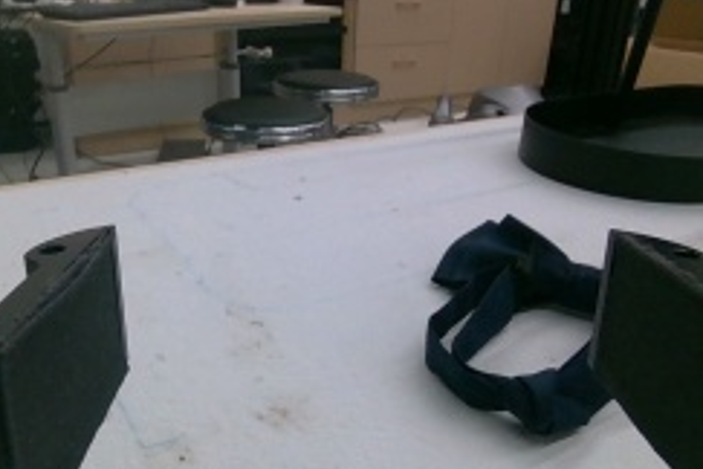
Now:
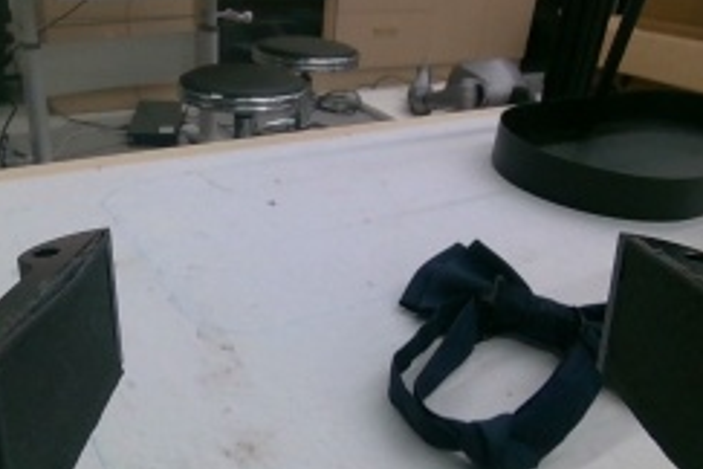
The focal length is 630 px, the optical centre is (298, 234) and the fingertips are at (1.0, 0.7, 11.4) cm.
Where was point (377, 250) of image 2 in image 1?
[406, 235]
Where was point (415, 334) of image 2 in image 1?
[449, 300]
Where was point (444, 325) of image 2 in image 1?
[479, 290]
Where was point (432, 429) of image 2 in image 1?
[474, 387]
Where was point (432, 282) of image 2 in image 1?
[464, 257]
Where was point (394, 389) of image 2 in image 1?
[432, 354]
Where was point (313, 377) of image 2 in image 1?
[347, 348]
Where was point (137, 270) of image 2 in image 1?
[164, 258]
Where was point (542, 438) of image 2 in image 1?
[590, 394]
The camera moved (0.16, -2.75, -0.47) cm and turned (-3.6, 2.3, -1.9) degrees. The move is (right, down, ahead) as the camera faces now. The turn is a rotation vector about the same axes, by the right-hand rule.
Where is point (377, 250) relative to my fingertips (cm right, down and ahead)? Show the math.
Match in image 1: (406, 235)
Lens distortion: small
Corrected for the turn = (406, 235) rotated by (3.6, -2.3, 1.9) degrees = (381, 199)
Disparity in y = 199 − 250 = -51 px
Pixels from centre = 199 − 234 = -35 px
Depth = (focal length × move down − pixels from centre × move ahead) / disparity = (630 × (-2.75) − (-35) × (-0.47)) / (-51) = (-1732.5 − 16.45) / (-51) = -1748.95 / (-51) = 34.3 cm
Right of the camera = (x − centre x) × depth / focal length = (377 − 298) × 34.3 / 630 = 4.3 cm
Down from the camera = (y − centre y) × depth / focal length = (250 − 234) × 34.3 / 630 = 0.9 cm
From the fingertips = (right, down, depth) − fingertips = (4.3, 0.9, 34.3) − (1.0, 0.7, 11.4) = (3.3, 0.2, 22.9) cm
Between the fingers? no
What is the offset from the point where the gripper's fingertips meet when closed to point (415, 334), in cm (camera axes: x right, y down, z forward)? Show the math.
Match in image 1: (449, 300)
Lens distortion: small
Corrected for the turn = (449, 300) rotated by (3.6, -2.3, 1.9) degrees = (420, 264)
Disparity in y = 264 − 334 = -70 px
Pixels from centre = 264 − 234 = 30 px
Depth = (focal length × move down − pixels from centre × move ahead) / disparity = (630 × (-2.75) − 30 × (-0.47)) / (-70) = (-1732.5 − (-14.1)) / (-70) = -1718.4 / (-70) = 24.5 cm
Right of the camera = (x − centre x) × depth / focal length = (415 − 298) × 24.5 / 630 = 4.5 cm
Down from the camera = (y − centre y) × depth / focal length = (334 − 234) × 24.5 / 630 = 3.9 cm
From the fingertips = (right, down, depth) − fingertips = (4.5, 3.9, 24.5) − (1.0, 0.7, 11.4) = (3.5, 3.2, 13.1) cm
Between the fingers? no
